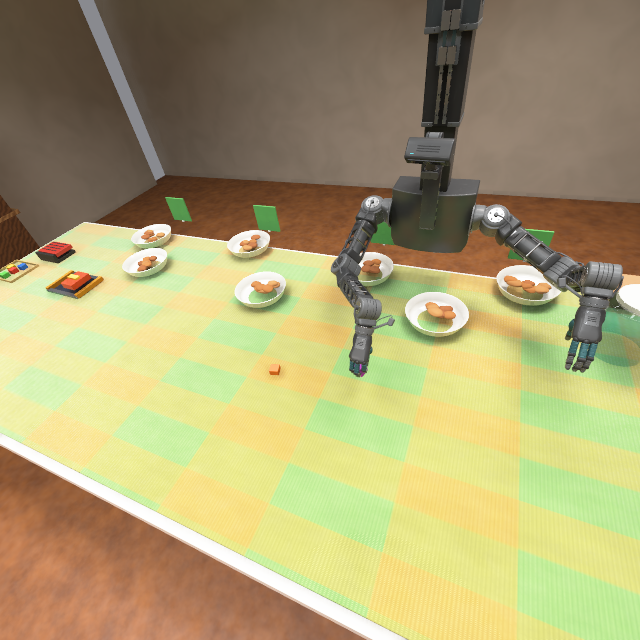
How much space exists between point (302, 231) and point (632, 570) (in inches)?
138.93

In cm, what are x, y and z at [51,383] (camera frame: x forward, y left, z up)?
(151.0, 116.0, -27.4)

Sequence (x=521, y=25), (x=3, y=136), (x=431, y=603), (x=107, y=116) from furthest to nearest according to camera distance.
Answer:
(x=107, y=116) > (x=3, y=136) > (x=521, y=25) > (x=431, y=603)

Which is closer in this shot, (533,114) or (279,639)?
(279,639)

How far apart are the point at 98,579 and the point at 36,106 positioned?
464.7 centimetres

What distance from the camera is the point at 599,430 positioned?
43.43 inches

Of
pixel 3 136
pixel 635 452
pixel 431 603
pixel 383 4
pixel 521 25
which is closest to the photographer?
pixel 431 603

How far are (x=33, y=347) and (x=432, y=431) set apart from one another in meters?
1.860

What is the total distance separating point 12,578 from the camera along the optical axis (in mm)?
1690

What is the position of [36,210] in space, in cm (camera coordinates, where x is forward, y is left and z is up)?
(400.7, 325.2, 125.6)

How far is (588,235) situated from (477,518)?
10.871 feet

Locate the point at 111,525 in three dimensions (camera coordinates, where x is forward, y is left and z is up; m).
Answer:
(1.818, 1.085, -1.069)

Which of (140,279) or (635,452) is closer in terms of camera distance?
(635,452)

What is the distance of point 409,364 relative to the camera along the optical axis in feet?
4.506

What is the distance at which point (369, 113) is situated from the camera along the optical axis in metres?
3.926

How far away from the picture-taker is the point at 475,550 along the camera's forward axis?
0.911 metres

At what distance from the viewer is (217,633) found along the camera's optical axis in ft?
4.784

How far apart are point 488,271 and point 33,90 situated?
5.040 metres

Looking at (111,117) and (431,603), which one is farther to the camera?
(111,117)

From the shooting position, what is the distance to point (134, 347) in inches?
63.71

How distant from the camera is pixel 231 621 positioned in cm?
148.1

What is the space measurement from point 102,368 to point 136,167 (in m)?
4.590

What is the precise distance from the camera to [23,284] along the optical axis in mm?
2138
